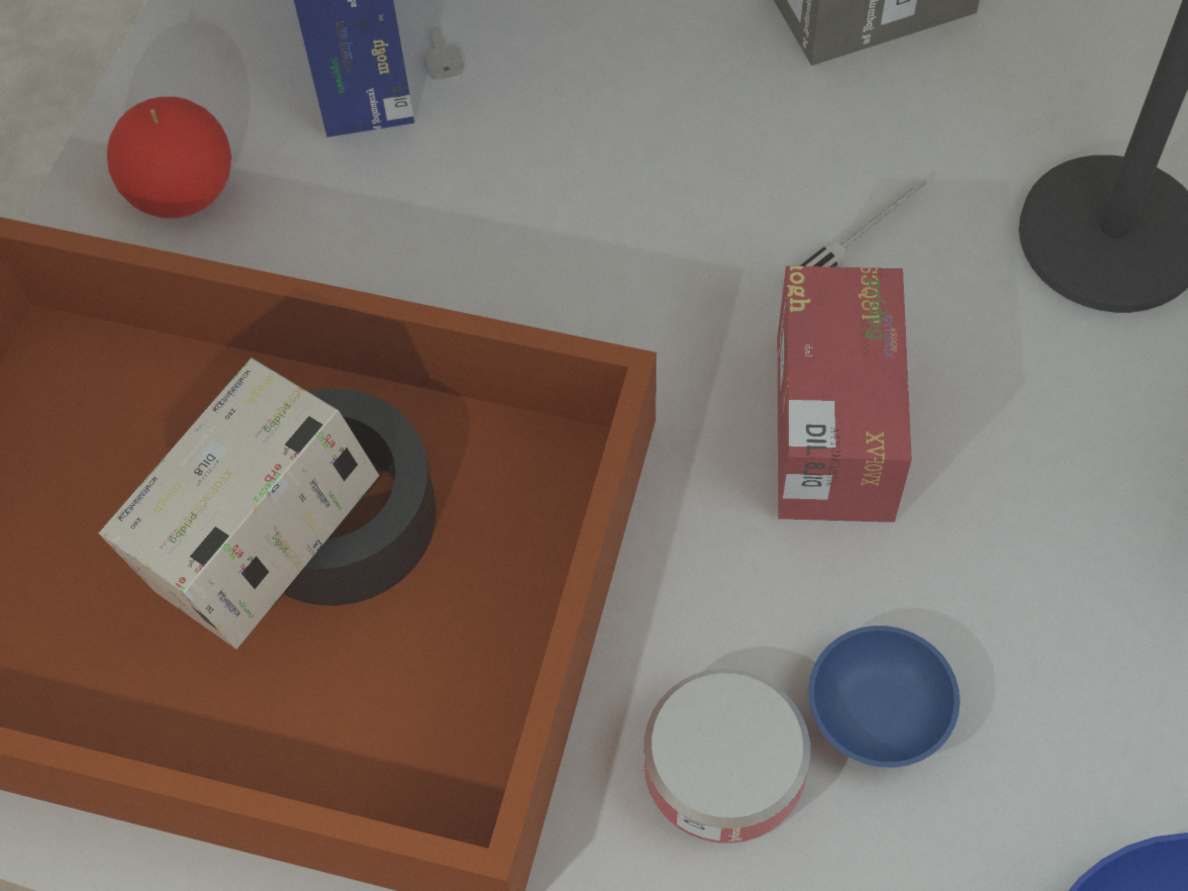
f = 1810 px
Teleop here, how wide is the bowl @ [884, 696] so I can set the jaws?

7.7 cm

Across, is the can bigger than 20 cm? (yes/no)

No

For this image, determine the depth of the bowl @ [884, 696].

96.4 cm

